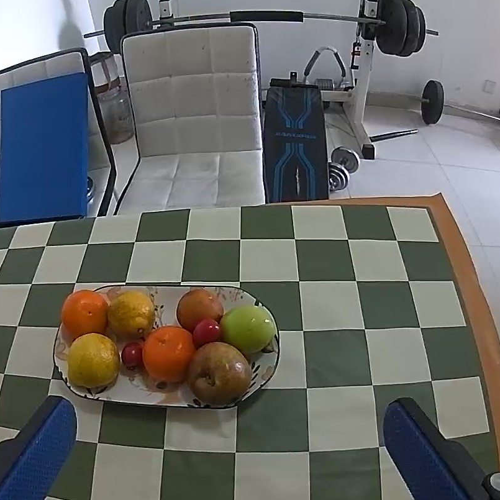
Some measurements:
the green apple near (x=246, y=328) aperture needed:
5.8cm
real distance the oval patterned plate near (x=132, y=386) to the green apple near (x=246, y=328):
14.9cm
